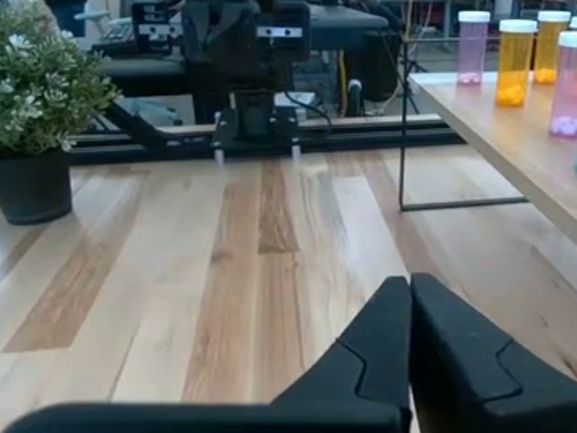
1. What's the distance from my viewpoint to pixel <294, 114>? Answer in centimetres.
80.4
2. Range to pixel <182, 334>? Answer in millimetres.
401
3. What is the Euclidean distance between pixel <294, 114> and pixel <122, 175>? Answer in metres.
0.261
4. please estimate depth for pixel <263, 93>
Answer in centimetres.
73.2
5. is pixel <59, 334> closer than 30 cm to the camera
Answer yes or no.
no
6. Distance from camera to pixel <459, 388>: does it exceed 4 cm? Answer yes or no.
yes
